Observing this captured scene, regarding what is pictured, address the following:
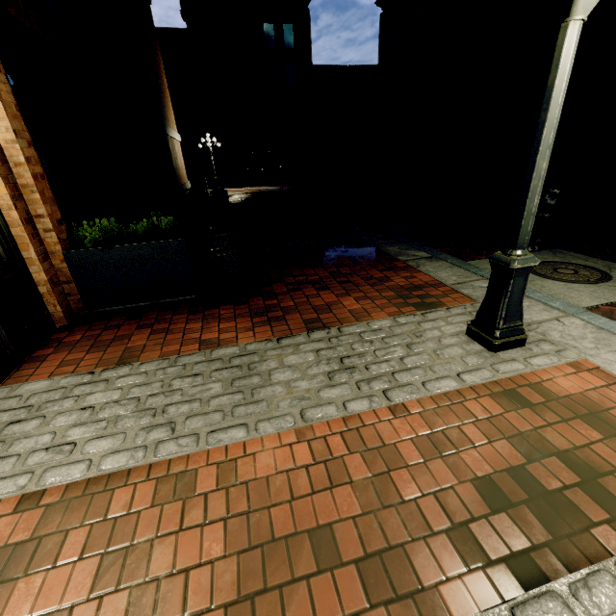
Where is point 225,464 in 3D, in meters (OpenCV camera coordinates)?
(-0.53, 1.01, 1.99)

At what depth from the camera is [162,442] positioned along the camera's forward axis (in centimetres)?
214

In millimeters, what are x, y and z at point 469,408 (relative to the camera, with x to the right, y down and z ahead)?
(1196, 746, 2285)

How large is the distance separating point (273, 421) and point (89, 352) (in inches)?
94.0

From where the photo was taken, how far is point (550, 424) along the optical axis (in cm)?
212

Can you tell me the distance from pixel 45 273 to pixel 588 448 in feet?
17.7

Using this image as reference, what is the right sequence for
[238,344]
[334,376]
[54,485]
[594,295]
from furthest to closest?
[594,295] → [238,344] → [334,376] → [54,485]

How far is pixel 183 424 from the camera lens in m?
2.27

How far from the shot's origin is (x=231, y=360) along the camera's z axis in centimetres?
298

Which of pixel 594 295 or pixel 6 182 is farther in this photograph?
pixel 594 295

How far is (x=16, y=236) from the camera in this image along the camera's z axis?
11.4 ft

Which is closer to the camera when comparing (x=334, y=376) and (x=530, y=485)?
(x=530, y=485)

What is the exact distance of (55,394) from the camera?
268 centimetres

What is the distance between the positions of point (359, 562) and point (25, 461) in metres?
2.23

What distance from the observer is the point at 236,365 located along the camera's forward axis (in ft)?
9.54

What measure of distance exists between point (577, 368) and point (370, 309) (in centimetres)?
201

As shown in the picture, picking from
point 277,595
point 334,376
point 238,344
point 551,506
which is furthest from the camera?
point 238,344

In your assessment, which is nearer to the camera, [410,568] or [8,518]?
[410,568]

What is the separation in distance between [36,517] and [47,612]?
0.56 metres

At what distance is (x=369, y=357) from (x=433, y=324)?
0.97m

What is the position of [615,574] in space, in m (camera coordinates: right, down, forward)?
(1.35, 1.17, 1.35)

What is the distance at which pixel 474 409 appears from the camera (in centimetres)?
227

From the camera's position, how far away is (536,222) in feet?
26.5
